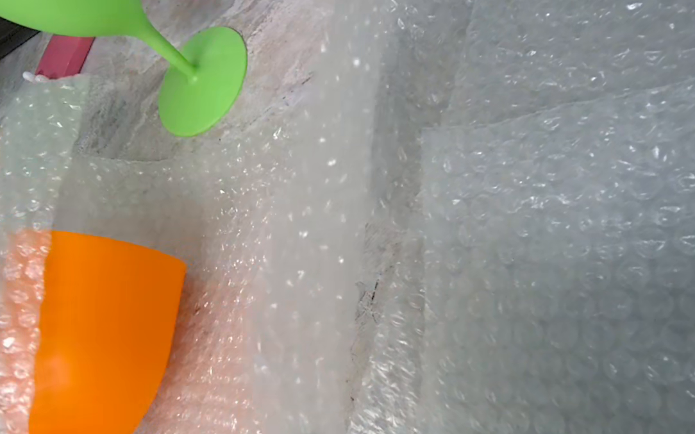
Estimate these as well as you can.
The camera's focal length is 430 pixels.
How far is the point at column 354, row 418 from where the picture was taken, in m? 0.177 m
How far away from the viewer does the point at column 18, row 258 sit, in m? 0.159 m
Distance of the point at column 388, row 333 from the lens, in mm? 185 mm
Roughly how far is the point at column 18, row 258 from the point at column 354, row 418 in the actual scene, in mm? 153 mm
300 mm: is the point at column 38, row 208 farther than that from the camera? no
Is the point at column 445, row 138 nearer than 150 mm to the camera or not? no
